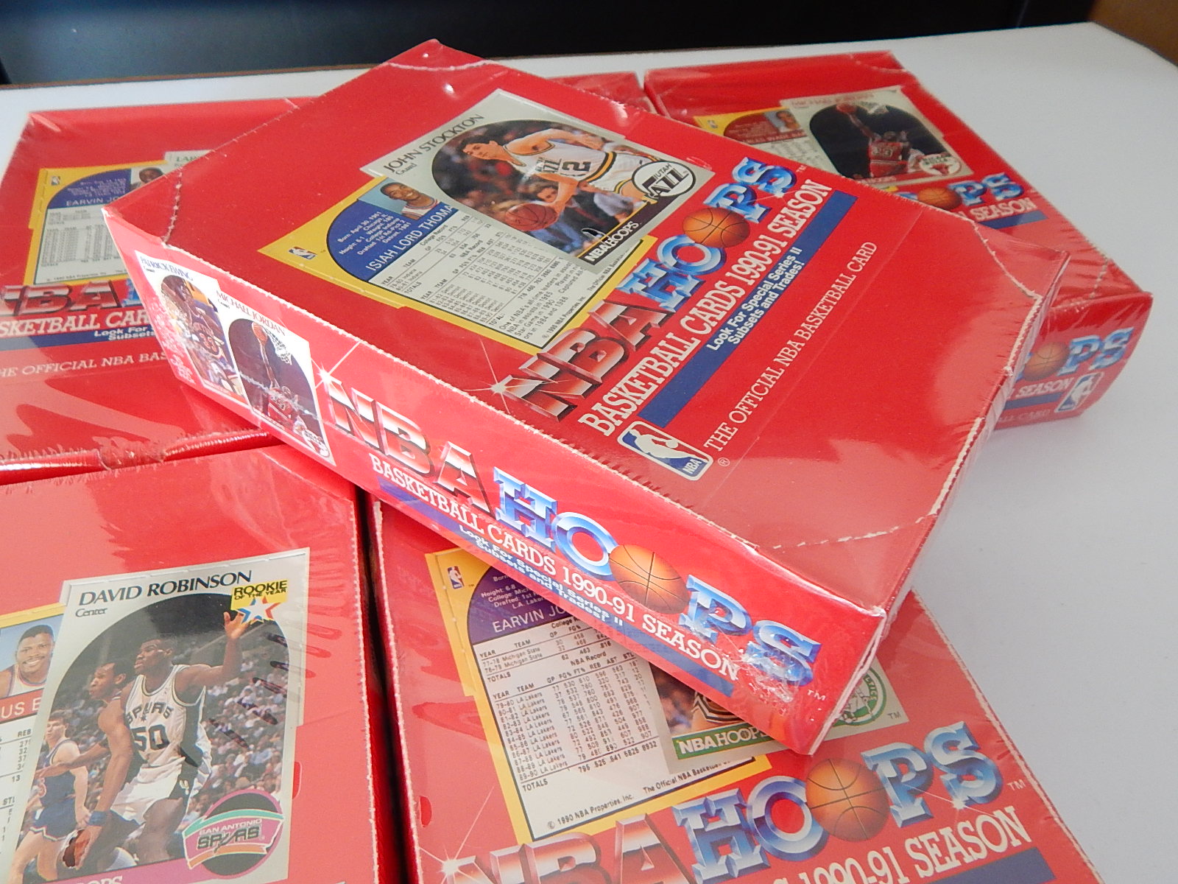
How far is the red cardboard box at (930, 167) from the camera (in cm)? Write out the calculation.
Edge pixels: (715, 64), (1090, 407)
Actual size ≈ 24.7 cm
Apparent size = √((1090 - 715)² + (407 - 64)²) = 508 px
Focal length ≈ 850 px
Depth = focal length × actual size / apparent size = 850 × 24.7 / 508 = 41.3 cm
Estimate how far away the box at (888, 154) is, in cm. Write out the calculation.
Edge pixels: (715, 64), (1089, 406)
Actual size ≈ 24.7 cm
Apparent size = √((1089 - 715)² + (406 - 64)²) = 507 px
Depth = focal length × actual size / apparent size = 850 × 24.7 / 507 = 41.4 cm
